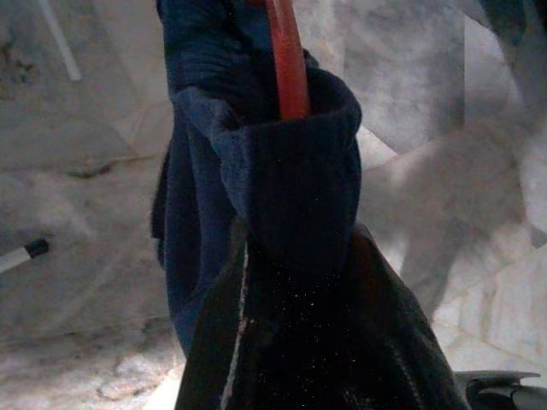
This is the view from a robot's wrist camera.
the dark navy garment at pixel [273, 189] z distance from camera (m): 0.059
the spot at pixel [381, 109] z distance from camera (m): 0.799
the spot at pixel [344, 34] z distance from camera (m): 0.832
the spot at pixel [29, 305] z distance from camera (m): 0.601
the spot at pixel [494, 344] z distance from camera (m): 0.719
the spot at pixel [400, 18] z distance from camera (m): 0.872
